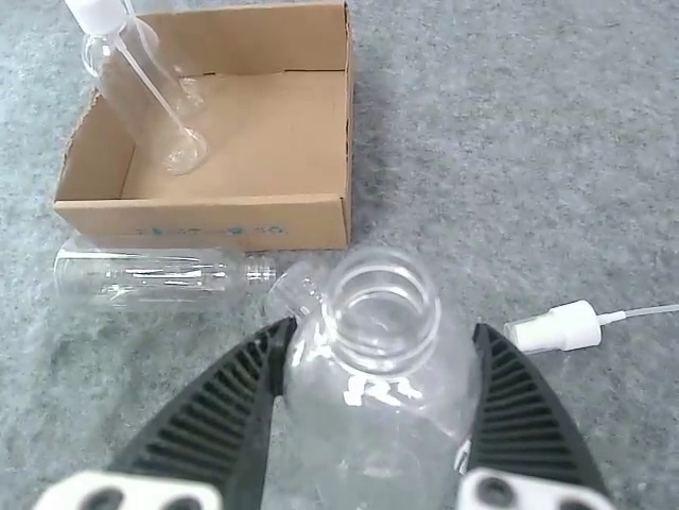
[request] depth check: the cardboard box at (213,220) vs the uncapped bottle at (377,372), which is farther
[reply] cardboard box
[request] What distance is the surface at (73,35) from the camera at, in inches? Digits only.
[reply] 17
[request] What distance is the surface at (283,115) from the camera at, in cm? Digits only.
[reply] 36
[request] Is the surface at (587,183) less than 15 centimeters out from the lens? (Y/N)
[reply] N
